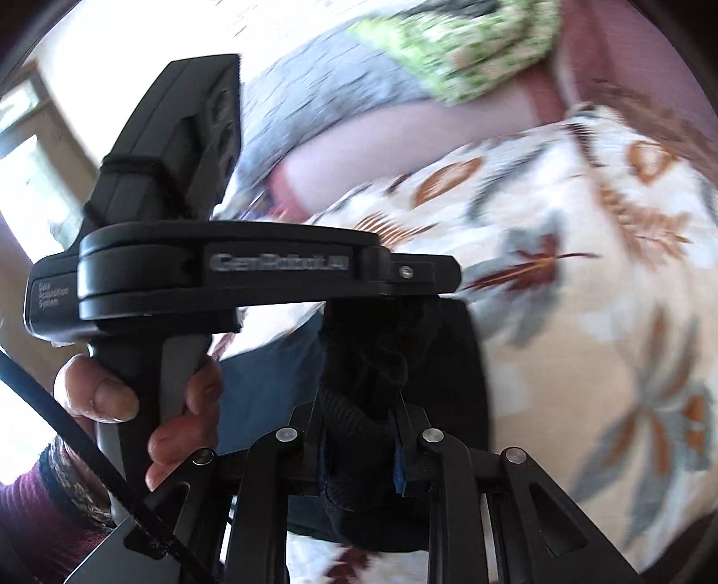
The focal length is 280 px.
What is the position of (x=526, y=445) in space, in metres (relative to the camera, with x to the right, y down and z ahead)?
(0.107, 0.085, 0.132)

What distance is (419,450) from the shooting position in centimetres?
7.5

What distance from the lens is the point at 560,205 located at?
0.215m

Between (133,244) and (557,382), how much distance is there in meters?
0.219

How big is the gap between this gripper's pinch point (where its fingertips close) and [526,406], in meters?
0.118

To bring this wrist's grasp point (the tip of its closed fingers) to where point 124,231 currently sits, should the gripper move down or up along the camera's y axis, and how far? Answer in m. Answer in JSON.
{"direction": "up", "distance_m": 0.054}

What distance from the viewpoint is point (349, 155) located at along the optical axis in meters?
0.576

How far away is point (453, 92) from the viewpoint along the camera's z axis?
375 mm

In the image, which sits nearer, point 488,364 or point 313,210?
point 488,364

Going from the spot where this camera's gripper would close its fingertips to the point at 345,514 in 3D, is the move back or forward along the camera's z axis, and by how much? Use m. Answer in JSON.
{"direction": "back", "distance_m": 0.023}

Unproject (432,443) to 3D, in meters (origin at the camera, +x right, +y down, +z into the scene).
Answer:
(0.023, 0.040, 0.074)

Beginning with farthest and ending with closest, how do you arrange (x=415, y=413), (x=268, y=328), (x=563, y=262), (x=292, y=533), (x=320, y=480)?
(x=268, y=328) > (x=563, y=262) > (x=292, y=533) > (x=415, y=413) > (x=320, y=480)

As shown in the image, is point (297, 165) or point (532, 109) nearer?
point (532, 109)

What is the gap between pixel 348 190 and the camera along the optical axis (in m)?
0.628

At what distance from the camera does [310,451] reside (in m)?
0.076

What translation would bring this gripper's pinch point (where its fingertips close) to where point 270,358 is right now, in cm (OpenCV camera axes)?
(-10.0, 2.1, 17.9)

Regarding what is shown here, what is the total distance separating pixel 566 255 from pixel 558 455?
169mm

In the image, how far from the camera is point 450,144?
0.496m

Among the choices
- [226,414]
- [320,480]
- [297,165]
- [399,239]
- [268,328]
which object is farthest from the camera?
[297,165]

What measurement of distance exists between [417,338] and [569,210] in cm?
23.0

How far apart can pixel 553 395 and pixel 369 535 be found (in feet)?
0.460

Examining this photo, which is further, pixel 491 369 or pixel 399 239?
pixel 399 239

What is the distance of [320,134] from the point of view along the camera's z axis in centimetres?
57.8

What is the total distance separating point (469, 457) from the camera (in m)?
0.066

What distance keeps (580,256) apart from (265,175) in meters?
0.760

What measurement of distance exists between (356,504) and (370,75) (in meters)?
0.663

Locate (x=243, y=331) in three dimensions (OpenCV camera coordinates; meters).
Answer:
(-0.188, 0.038, 0.440)
